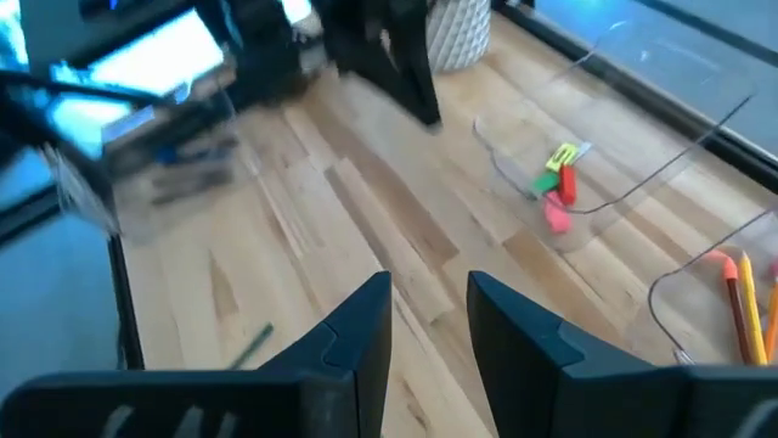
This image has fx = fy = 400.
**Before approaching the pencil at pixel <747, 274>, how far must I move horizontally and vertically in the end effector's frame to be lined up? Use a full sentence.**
To line the gripper up with the pencil at pixel <747, 274> in its own frame, it should move 344 mm to the right and 134 mm down.

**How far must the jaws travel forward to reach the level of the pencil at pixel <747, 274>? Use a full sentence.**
The axial distance from the jaws to the pencil at pixel <747, 274> is 257 mm.

